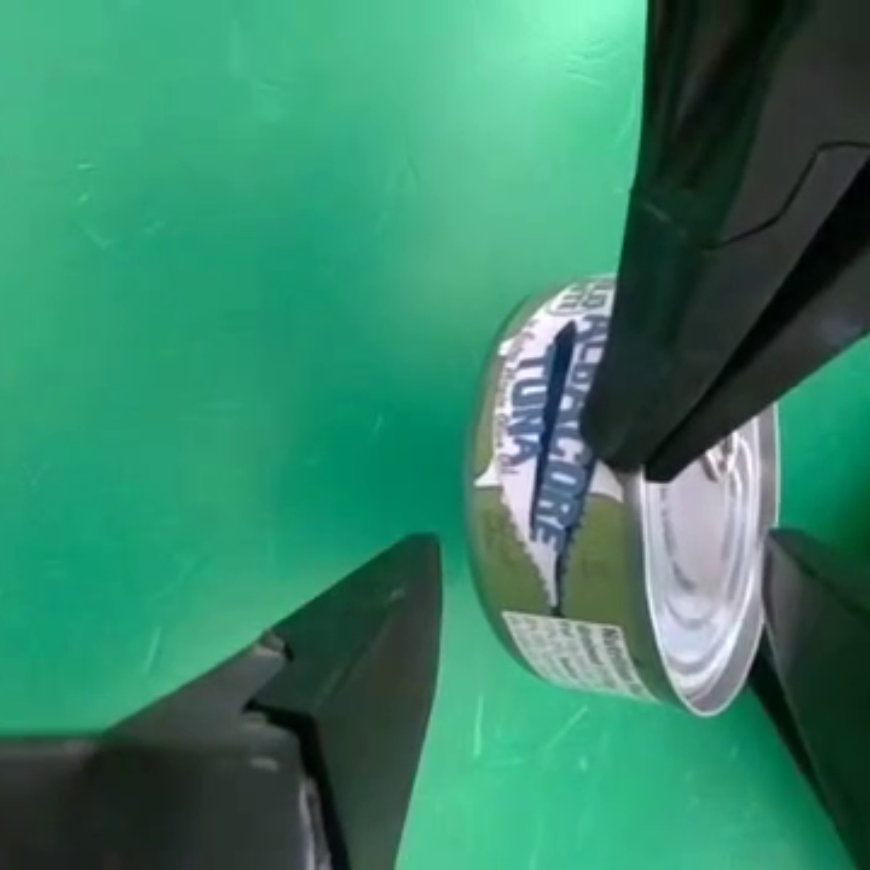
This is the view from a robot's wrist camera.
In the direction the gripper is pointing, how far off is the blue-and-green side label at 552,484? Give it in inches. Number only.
0.5

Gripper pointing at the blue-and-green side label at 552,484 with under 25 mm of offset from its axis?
yes

